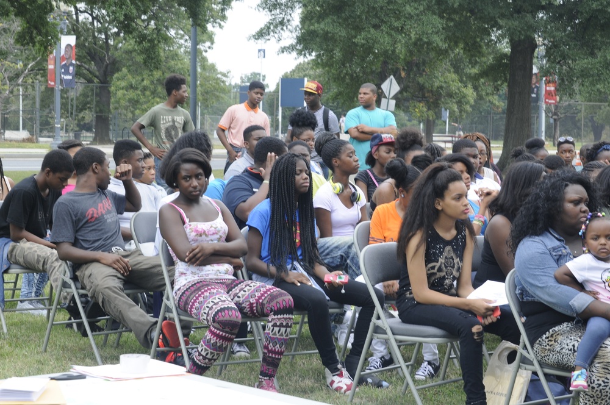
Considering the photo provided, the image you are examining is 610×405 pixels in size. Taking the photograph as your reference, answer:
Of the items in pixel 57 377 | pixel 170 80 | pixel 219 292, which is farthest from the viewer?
pixel 170 80

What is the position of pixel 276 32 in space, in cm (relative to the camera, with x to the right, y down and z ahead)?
(-91, -545, 2397)

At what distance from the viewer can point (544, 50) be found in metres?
20.4

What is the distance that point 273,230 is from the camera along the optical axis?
513cm

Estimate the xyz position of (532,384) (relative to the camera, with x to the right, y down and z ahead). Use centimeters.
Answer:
(135, 108, 446)

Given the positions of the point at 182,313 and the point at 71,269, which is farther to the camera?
the point at 71,269

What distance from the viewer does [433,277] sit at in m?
4.50

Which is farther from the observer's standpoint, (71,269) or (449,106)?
(449,106)

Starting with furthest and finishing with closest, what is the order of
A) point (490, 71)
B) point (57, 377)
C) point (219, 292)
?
point (490, 71) > point (219, 292) > point (57, 377)

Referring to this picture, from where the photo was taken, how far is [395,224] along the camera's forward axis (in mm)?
5324

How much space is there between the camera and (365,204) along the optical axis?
6.20m

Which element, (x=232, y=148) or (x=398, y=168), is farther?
(x=232, y=148)

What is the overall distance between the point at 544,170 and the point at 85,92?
40.4m

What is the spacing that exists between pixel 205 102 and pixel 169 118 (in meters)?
40.1

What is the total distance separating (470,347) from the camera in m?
4.16

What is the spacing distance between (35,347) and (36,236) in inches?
40.9

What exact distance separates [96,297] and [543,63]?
18.4 meters

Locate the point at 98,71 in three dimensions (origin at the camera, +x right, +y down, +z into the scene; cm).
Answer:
(-1190, -754, 4319)

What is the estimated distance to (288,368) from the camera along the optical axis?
17.8 ft

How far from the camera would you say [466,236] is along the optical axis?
4.68m

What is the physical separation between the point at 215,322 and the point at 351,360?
109 centimetres

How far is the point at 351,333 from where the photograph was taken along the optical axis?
5.69m

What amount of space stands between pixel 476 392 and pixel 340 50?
62.0ft
